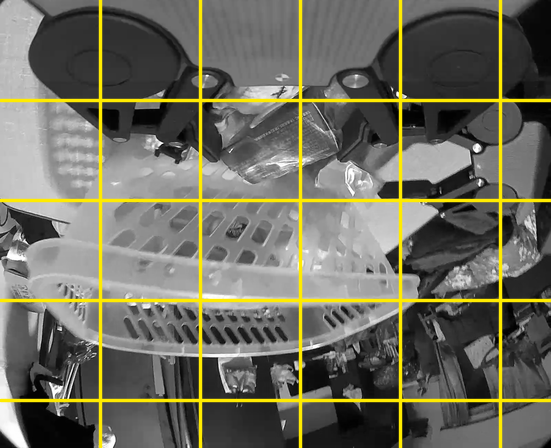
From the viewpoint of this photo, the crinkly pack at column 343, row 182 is 0.175m away.
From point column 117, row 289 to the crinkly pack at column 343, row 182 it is 0.152m.
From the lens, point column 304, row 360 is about 2.473m away.
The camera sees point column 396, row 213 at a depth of 0.318m.
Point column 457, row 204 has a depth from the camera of 0.191m.
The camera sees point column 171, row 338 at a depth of 0.231m.
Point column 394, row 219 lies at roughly 0.329m from the camera.
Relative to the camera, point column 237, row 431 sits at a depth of 1.630m.
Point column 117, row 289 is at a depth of 0.087m.
